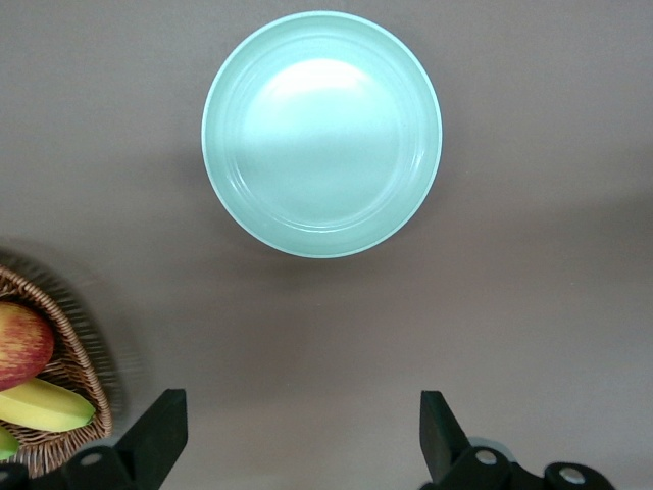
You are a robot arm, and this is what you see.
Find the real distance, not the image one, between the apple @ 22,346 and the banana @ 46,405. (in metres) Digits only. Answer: 0.076
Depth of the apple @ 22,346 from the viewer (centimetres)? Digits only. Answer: 32.4
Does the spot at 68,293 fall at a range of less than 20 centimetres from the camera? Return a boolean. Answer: false
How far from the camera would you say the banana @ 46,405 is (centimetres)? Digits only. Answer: 36.3
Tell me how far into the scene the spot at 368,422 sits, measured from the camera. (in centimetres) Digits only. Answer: 46.9
